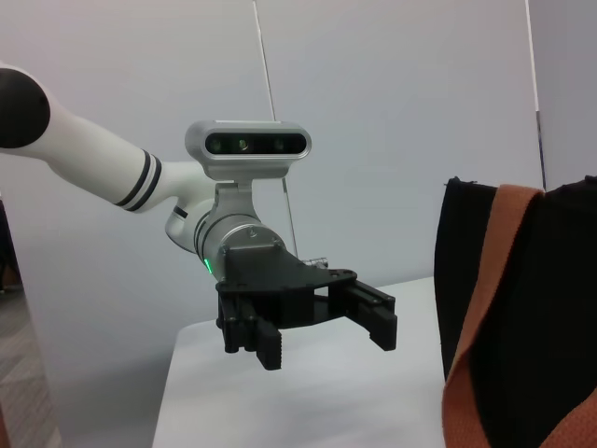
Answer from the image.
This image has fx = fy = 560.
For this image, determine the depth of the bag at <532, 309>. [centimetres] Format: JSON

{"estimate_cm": 28.9}

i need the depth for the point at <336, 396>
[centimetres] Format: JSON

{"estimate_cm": 53.0}

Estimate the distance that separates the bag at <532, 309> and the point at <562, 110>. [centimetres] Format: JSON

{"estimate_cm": 66.7}

